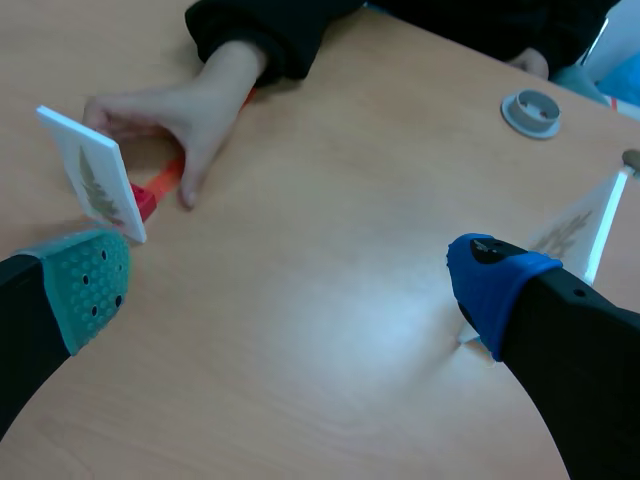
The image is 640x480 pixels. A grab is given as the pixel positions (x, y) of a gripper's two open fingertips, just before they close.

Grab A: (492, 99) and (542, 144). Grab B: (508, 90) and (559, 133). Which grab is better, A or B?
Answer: B

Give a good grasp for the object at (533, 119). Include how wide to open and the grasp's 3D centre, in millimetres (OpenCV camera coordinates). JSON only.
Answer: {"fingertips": [[499, 94], [558, 131]], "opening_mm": 90, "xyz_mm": [266, -165, 509]}

